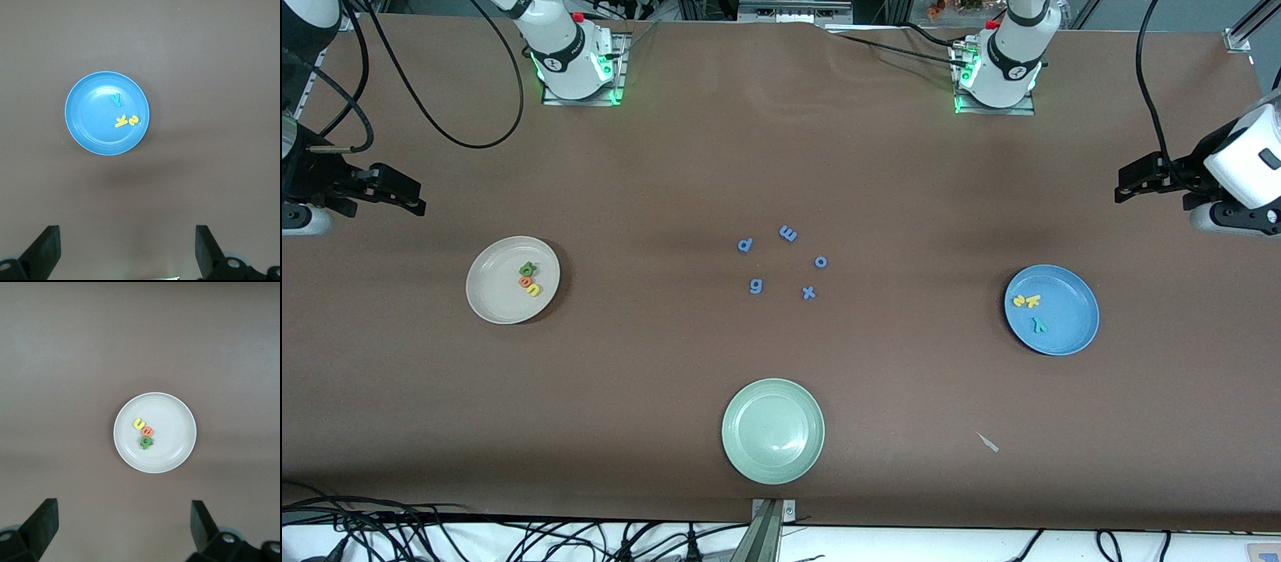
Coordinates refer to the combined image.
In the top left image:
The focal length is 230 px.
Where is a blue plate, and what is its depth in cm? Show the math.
Position in the image: (89, 126)
Edges: (64, 113), (150, 113)
Span in pixels = 150 - 64 = 86 px
Actual span ≈ 20.1 cm
Distance = focal length · actual span / span in pixels = 230 · 20.1 / 86 = 53.8 cm
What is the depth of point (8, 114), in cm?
55.4
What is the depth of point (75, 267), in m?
0.661
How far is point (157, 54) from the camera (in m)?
0.533
